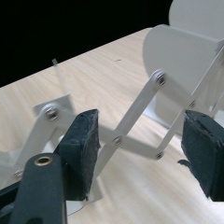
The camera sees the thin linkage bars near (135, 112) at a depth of 6 inches.
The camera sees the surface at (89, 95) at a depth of 16 inches.
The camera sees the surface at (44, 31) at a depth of 35 inches.
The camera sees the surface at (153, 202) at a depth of 9 inches.
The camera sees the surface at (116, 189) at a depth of 10 inches.
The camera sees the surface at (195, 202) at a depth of 9 inches.
